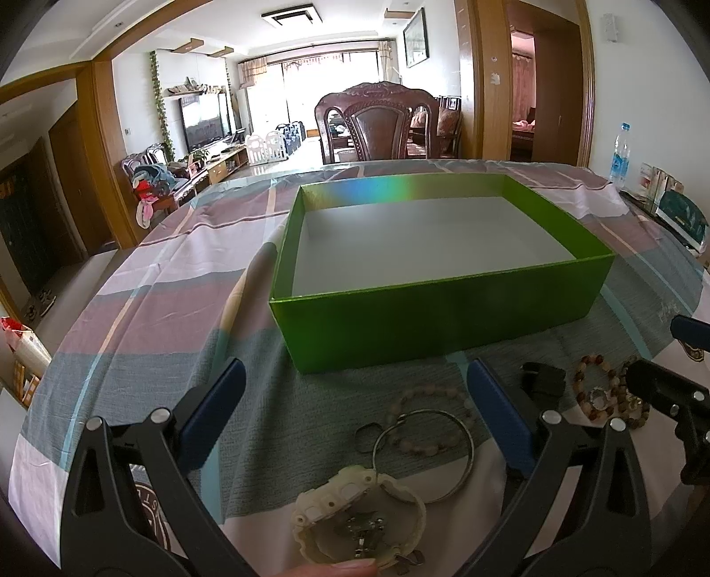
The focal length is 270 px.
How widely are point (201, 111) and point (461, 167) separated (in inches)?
179.70

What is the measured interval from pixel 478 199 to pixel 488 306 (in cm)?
22.5

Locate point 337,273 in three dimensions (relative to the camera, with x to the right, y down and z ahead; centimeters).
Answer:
(-1.8, -0.9, 27.8)

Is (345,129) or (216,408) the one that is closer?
(216,408)

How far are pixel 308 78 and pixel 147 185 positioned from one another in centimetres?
393.8

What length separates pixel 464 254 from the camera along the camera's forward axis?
288 mm

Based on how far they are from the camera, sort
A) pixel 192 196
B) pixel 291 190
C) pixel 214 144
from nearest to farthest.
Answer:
1. pixel 291 190
2. pixel 192 196
3. pixel 214 144

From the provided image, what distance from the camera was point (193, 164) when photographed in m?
2.835

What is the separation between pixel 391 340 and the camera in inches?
6.83

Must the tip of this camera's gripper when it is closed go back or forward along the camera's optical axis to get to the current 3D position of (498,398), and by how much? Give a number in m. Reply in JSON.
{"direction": "back", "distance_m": 0.054}

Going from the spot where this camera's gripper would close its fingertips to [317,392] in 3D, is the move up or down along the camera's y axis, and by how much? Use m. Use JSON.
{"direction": "down", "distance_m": 0.041}

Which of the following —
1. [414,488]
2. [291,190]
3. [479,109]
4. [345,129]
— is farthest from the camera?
[479,109]

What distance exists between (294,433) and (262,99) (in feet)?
19.586

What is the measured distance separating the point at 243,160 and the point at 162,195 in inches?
93.32

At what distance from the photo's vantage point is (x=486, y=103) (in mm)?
1623

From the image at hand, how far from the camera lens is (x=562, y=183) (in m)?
0.512

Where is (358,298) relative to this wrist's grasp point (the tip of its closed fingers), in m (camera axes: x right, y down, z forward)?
(0.002, -0.026, 0.018)

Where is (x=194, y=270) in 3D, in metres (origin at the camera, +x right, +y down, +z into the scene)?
(-0.216, -0.016, 0.321)

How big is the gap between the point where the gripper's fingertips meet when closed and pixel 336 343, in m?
0.042

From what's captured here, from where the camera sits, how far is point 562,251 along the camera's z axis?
22.9cm

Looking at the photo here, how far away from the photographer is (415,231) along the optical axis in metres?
0.337

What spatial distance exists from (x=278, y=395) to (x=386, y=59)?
6019mm

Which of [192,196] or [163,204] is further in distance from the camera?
[192,196]

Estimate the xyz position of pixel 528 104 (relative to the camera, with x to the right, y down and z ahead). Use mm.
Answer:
(3467, -3550, 3779)

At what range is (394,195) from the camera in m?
0.322

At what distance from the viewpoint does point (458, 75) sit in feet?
6.366

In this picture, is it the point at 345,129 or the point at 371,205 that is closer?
the point at 371,205
